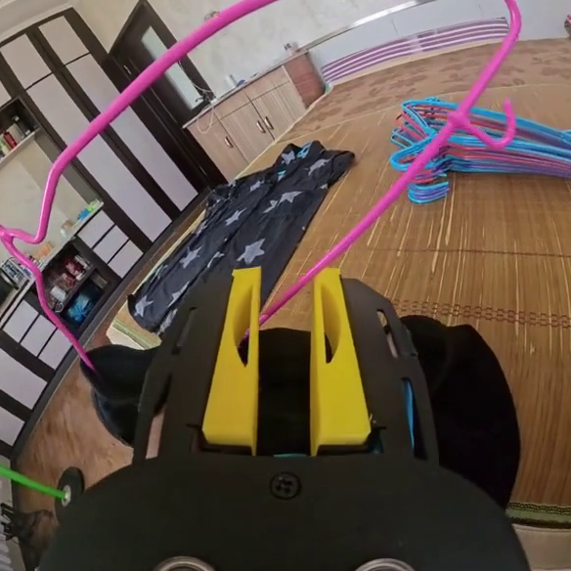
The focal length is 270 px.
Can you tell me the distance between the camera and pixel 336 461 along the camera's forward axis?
0.163 ft

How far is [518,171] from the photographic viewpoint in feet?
1.032

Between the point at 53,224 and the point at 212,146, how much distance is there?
1976 millimetres

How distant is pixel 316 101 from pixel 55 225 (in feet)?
9.432

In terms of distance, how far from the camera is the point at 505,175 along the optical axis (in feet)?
1.103

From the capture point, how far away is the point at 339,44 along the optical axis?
1.356 meters

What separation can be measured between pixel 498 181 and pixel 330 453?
1.561ft

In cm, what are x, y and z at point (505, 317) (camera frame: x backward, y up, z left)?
(-22.3, -3.5, -22.2)

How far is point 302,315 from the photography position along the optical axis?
368 millimetres

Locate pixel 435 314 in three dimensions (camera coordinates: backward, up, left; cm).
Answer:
(-27.0, -3.2, -16.3)

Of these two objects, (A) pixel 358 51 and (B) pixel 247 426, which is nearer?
(B) pixel 247 426

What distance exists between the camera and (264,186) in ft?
2.575

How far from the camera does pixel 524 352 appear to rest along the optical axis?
192 millimetres

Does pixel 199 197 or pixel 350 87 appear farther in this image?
pixel 199 197

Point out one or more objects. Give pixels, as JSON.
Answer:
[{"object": "black shorts", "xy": [468, 405]}, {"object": "woven mat", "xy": [547, 268]}]

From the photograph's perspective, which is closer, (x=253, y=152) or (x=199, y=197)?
(x=253, y=152)

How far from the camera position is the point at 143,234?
273.9cm

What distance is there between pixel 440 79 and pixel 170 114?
9.365 feet
